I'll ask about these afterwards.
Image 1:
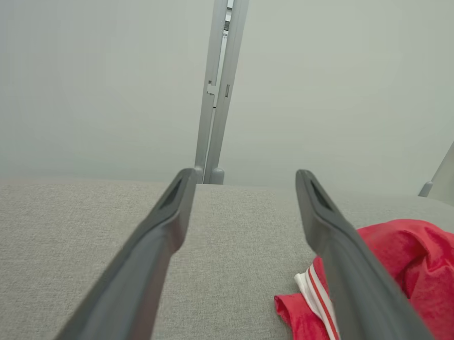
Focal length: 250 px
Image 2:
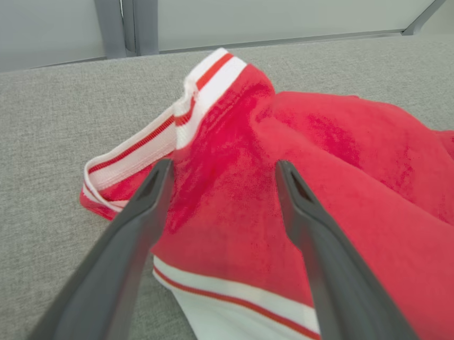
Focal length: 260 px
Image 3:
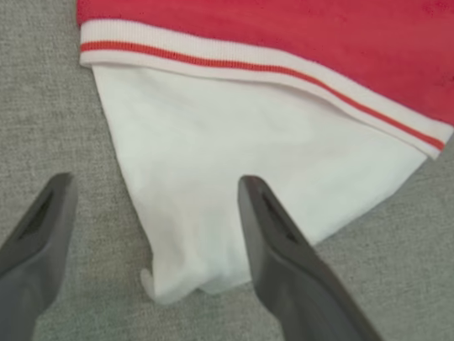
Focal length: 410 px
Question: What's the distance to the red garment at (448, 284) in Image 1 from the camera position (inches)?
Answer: 7.0

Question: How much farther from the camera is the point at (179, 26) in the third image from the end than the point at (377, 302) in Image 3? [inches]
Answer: 16.2

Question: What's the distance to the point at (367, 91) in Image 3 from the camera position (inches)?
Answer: 7.3

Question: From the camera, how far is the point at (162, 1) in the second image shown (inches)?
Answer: 17.9

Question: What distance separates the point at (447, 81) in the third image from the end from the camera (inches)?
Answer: 32.1

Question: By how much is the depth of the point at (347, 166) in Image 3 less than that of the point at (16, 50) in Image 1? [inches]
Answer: 15.3

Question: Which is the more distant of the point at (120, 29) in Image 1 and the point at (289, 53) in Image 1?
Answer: point at (289, 53) in Image 1

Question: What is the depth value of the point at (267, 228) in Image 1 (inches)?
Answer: 14.6

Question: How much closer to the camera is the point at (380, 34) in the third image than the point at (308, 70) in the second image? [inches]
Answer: 2.4

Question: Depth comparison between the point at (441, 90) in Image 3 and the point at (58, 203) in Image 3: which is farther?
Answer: point at (441, 90) in Image 3

